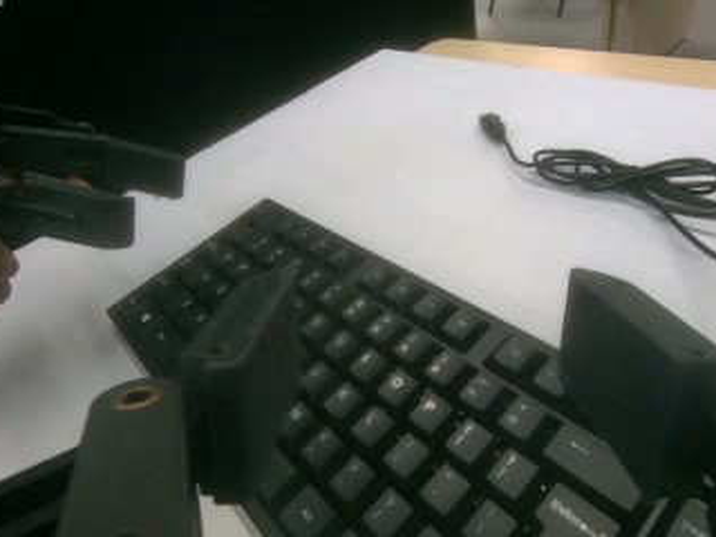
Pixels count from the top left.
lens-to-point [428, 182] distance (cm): 34.7
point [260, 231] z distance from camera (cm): 31.9
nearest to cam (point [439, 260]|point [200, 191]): point [439, 260]
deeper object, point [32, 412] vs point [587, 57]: point [587, 57]
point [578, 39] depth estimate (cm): 198.7
